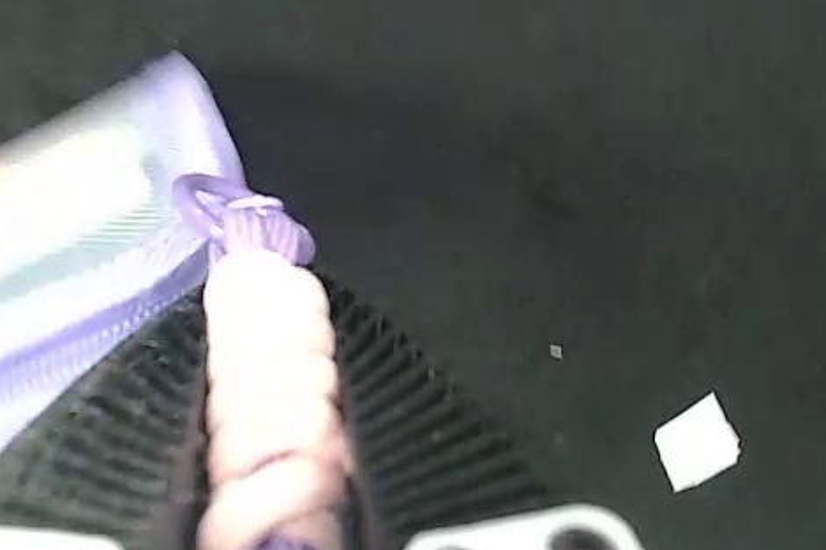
[request] I need the width of the small white scrap. Roughly is fine. Reply in plain English.
[reply] About 1 inch, judging by the image.
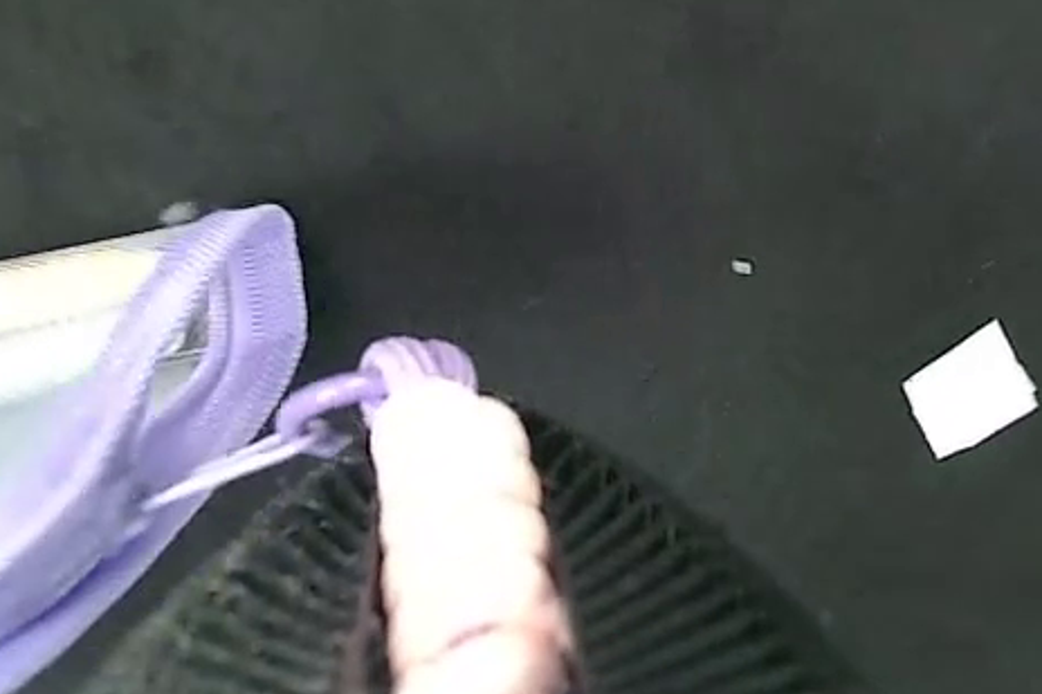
[request] I need the width of the small white square scrap. Roughly is fine. Reply in plain English.
[reply] About 1 inch, judging by the image.
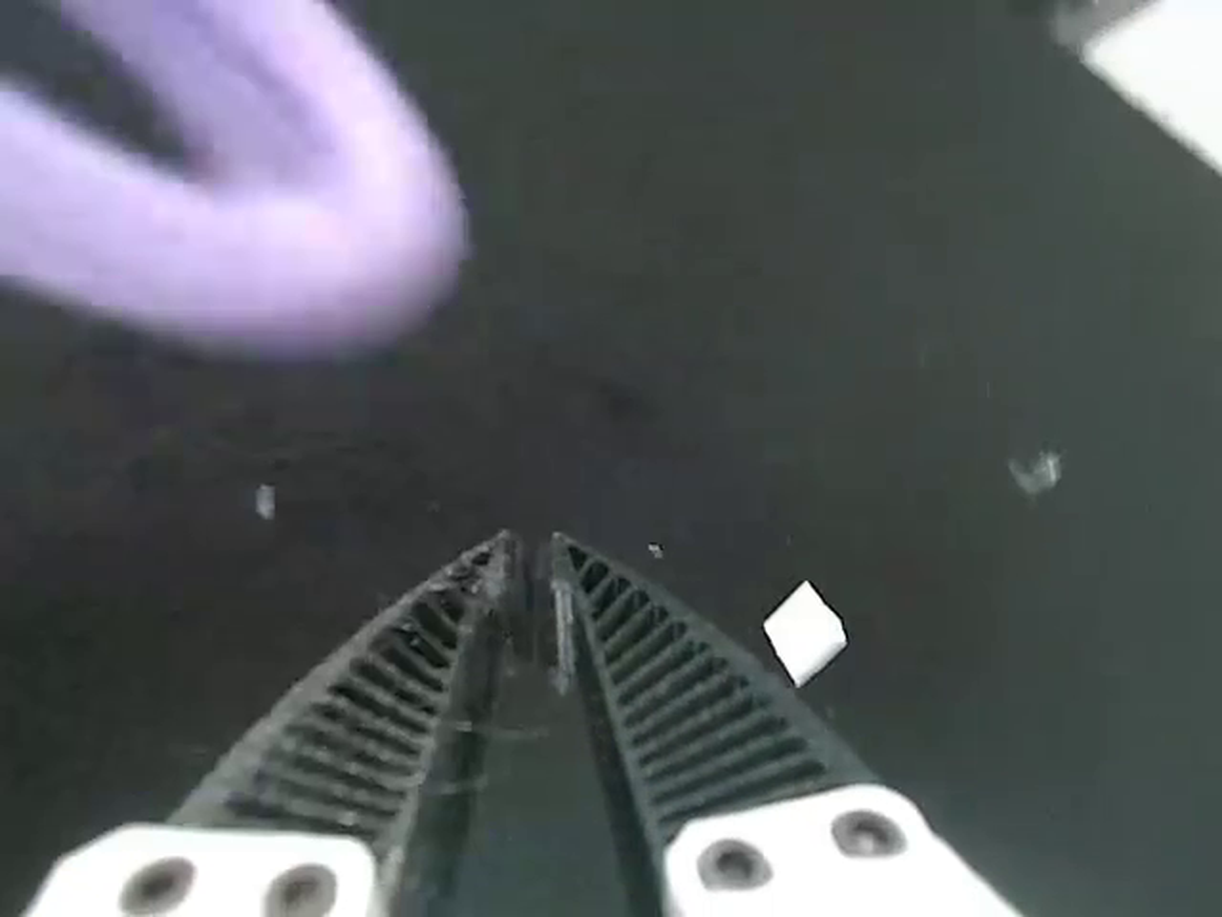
[request] I need the width of the white scrap. Roughly is fine. Reply in plain English.
[reply] About 1 inch, judging by the image.
